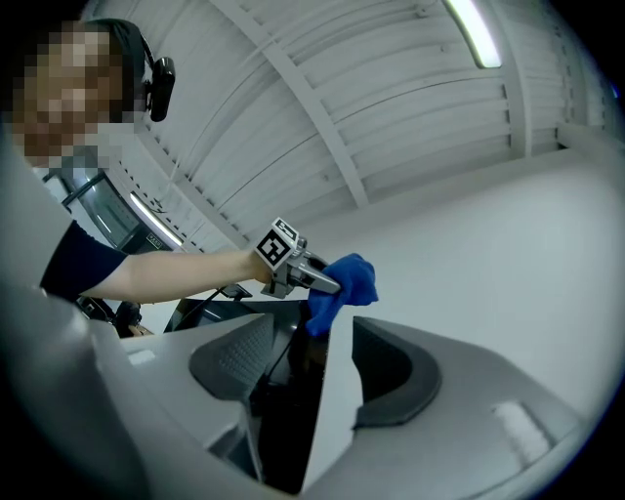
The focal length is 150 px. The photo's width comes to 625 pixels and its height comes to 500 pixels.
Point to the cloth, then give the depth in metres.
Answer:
[345, 282], 0.278 metres

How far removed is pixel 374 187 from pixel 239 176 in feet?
4.554

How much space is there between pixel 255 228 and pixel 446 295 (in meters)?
2.061

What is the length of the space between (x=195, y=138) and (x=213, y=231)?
4.904 feet

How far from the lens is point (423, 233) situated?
0.765 meters

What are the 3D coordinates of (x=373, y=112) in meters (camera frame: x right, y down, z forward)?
(0.436, -0.995, 0.838)

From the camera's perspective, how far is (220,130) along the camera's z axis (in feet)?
3.487

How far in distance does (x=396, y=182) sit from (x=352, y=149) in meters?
0.494

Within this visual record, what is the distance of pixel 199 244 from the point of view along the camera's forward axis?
259.7 cm

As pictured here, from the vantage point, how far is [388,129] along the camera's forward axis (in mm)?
899

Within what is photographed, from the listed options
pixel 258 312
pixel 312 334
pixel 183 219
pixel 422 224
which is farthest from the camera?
pixel 183 219

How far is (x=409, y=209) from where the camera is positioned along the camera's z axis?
0.946 m

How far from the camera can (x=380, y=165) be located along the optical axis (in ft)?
3.666

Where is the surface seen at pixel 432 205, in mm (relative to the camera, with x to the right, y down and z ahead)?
(809, -281, 849)

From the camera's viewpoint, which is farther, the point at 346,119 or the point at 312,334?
the point at 346,119

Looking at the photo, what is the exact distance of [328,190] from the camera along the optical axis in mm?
1392

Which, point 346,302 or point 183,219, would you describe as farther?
point 183,219

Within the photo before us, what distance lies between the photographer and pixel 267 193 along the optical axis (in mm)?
1530
